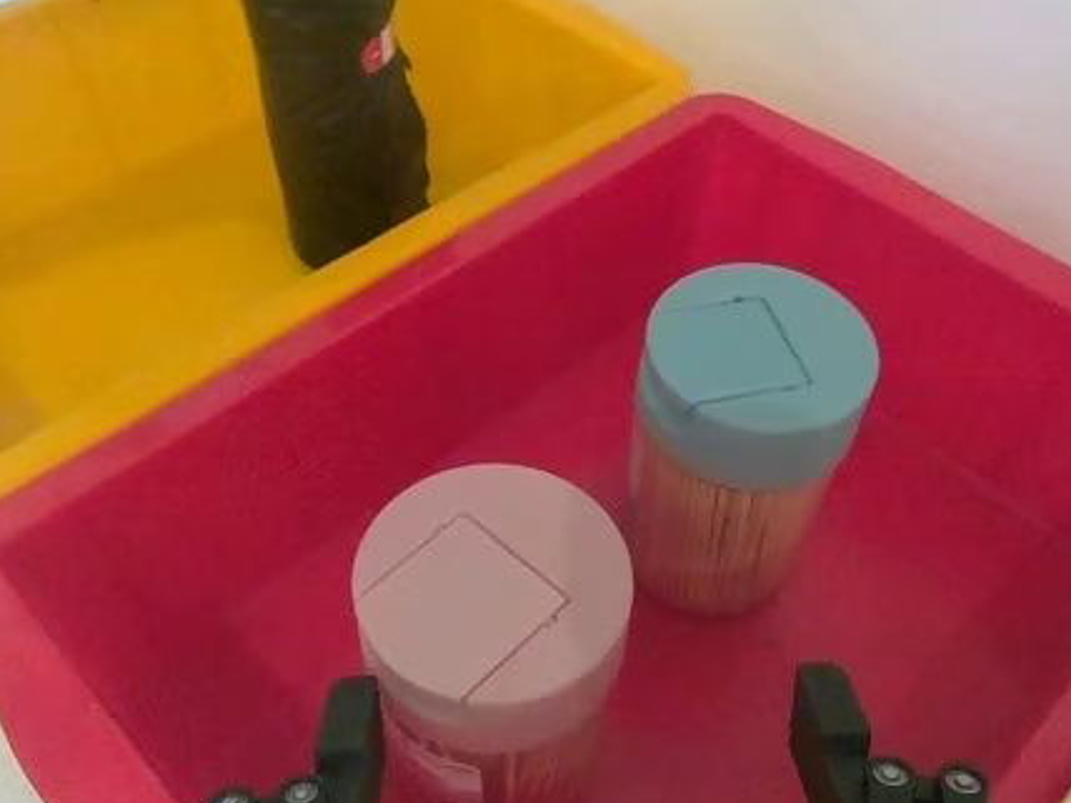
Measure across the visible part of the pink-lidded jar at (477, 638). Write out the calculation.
Physical size: about 6.5 cm
Endpoints: (425, 782), (538, 472)
Apparent size = sqrt((538 - 425)^2 + (782 - 472)^2) = 330 px
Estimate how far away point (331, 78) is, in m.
0.266
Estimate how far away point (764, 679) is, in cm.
25.3
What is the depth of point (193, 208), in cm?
35.1
